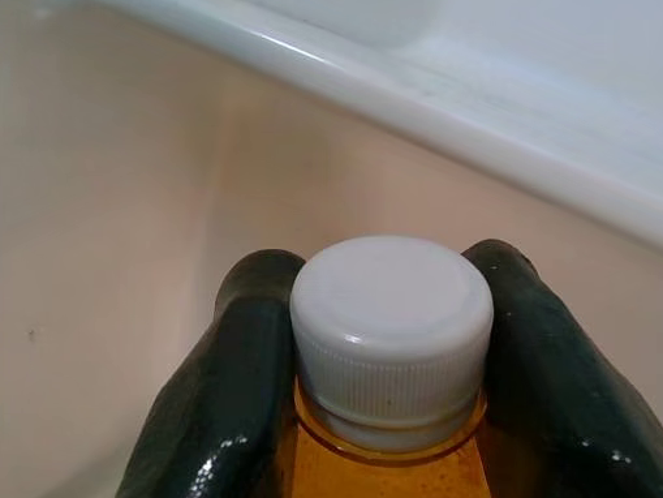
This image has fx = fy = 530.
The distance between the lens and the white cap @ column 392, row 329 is 6.4 cm.
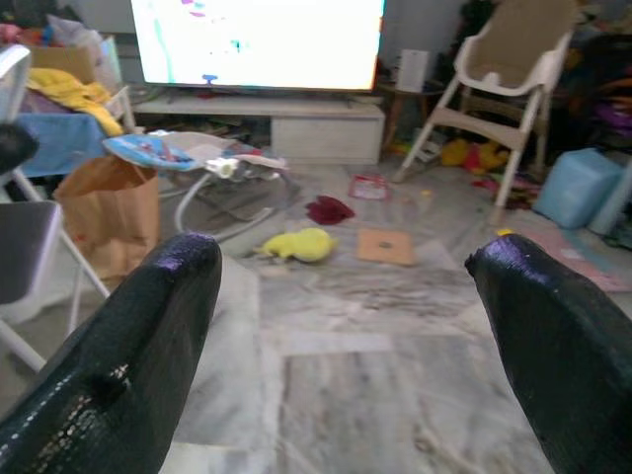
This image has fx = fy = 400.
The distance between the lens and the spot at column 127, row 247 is 126.6 cm.
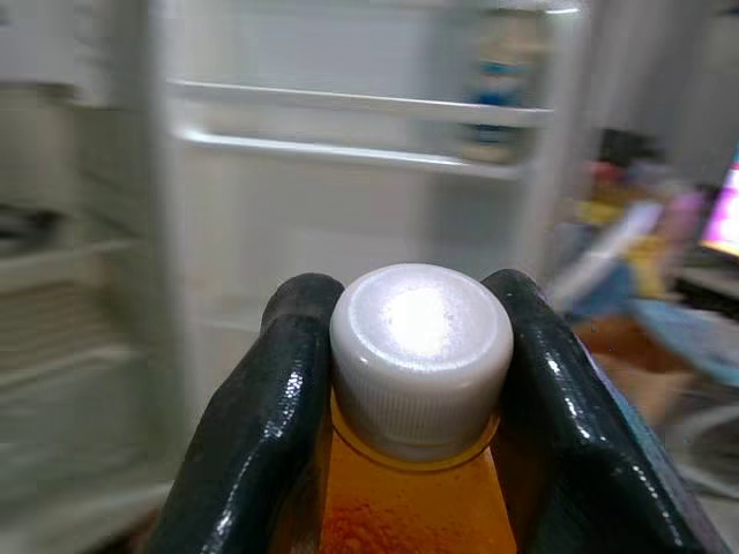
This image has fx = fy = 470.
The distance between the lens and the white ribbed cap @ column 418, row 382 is 6.3 cm.
